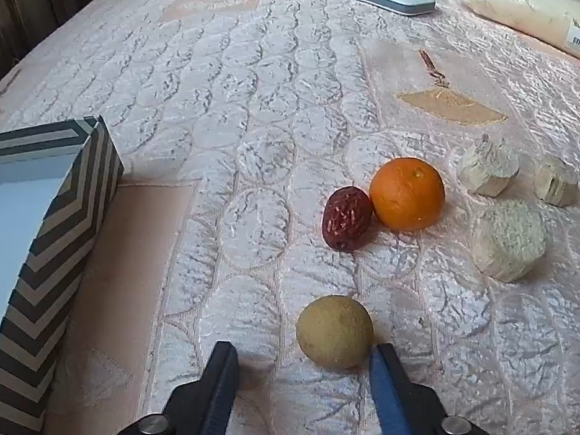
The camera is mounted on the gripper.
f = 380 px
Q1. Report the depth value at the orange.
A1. 14.5 cm

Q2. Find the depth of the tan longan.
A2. 11.5 cm

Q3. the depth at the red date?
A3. 14.7 cm

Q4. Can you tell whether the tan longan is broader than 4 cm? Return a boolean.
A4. false

